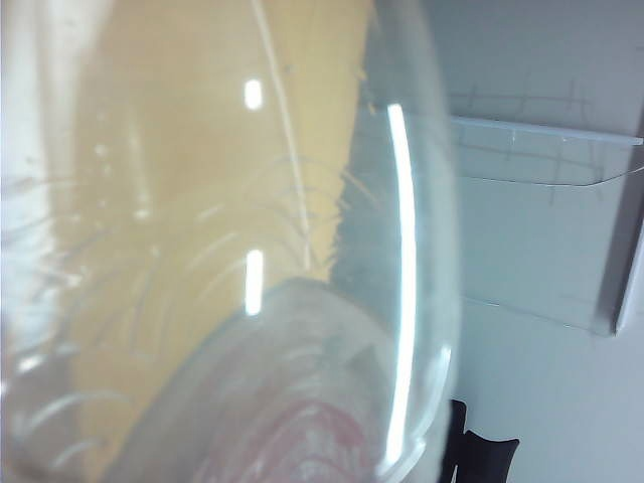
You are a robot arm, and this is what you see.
what depth is the spot at pixel (598, 215) at
Options: 2.55 m | 1.51 m | 4.29 m | 0.90 m
1.51 m
What's the camera's distance to the spot at pixel (578, 207)?
Options: 2.19 m | 1.53 m
1.53 m
I'm wondering how far the spot at pixel (532, 460) is from the spot at pixel (463, 264).
Options: 1.27 m | 3.73 m | 0.74 m | 2.17 m
0.74 m
What's the range from the camera to the spot at pixel (490, 206)?
Options: 2.62 m | 1.62 m | 4.25 m
1.62 m
